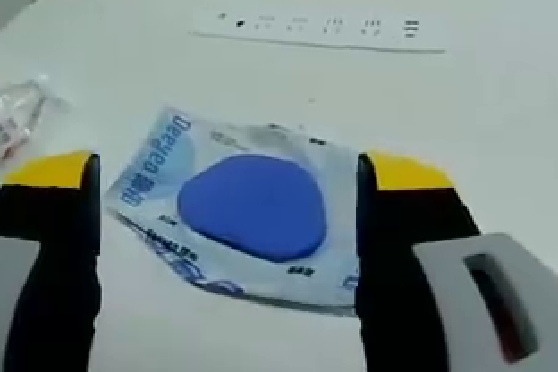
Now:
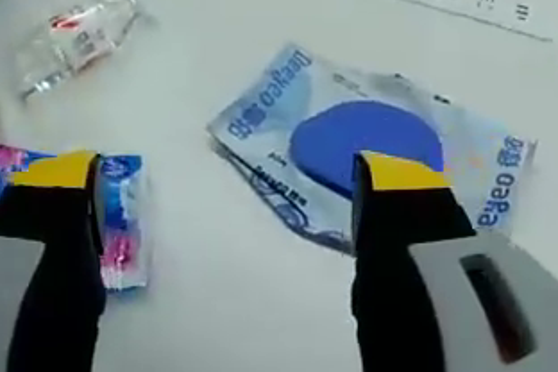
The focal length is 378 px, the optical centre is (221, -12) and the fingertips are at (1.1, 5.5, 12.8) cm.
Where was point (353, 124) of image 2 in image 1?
[234, 178]
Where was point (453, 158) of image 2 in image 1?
[331, 199]
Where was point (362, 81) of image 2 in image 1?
[239, 135]
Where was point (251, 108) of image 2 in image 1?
[137, 177]
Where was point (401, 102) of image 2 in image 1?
[277, 151]
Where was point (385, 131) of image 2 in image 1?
[264, 180]
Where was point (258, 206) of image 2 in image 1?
[157, 264]
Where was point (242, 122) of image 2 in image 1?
[133, 191]
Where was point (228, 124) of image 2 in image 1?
[120, 194]
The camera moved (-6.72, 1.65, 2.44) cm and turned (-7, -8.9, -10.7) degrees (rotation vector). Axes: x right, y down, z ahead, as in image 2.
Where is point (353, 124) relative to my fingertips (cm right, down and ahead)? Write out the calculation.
In image 1: (234, 178)
Lens distortion: too large to triangulate
Estimated depth ~ 23.7 cm
Right of the camera ~ 9.1 cm
Down from the camera ~ 9.4 cm
From the fingertips = (right, down, depth) - fingertips = (9.1, 9.4, 23.7) - (1.1, 5.5, 12.8) = (8.0, 3.9, 10.9) cm
Between the fingers? no
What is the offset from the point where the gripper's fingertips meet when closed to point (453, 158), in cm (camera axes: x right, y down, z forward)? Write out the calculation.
In image 1: (331, 199)
Lens distortion: too large to triangulate
Estimated depth ~ 18.9 cm
Right of the camera ~ 14.8 cm
Down from the camera ~ 10.8 cm
From the fingertips = (right, down, depth) - fingertips = (14.8, 10.8, 18.9) - (1.1, 5.5, 12.8) = (13.7, 5.3, 6.1) cm
Between the fingers? no
